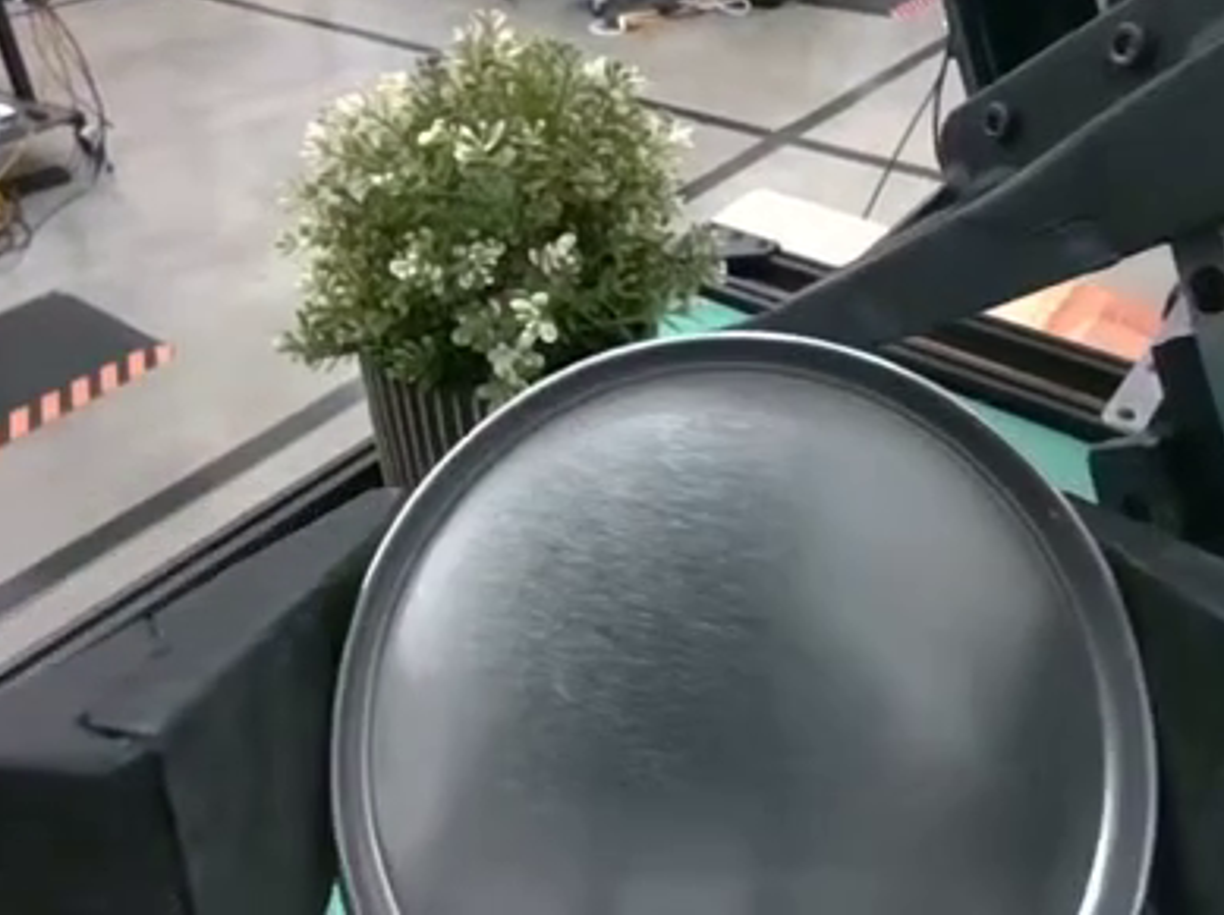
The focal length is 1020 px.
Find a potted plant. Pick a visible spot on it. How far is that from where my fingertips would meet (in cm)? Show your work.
Where the fingertips would meet: pixel (723, 537), depth ≈ 11.0 cm
Potted plant: pixel (489, 234), depth ≈ 36.6 cm
Forward = object depth - fingertip depth = 36.6 - 11.0 = 25.6 cm
Right of the fingertips ≈ -6.0 cm
Down from the fingertips ≈ -6.4 cm
Total distance = √(forward² + right² + down²) = √(25.6² + (-6.0)² + (-6.4)²) = 27.1 cm
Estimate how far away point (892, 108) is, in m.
3.318
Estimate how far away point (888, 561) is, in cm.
9.0
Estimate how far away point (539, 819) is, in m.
0.084
